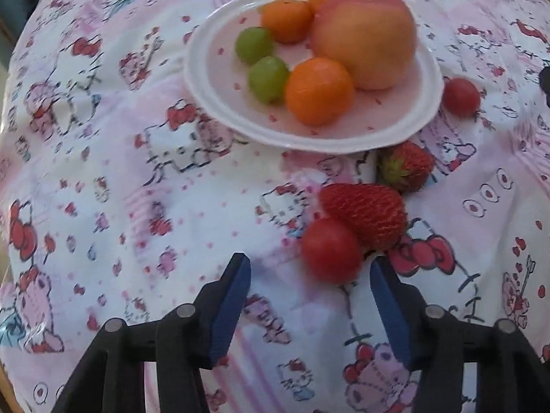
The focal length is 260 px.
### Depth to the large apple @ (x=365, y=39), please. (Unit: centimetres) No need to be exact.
approx. 14 cm

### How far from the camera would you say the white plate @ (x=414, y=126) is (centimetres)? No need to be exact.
approx. 15 cm

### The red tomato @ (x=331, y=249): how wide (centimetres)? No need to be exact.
approx. 3 cm

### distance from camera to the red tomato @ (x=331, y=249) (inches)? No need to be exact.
approx. 5 in

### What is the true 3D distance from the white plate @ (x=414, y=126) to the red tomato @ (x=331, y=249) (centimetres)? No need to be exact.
approx. 9 cm

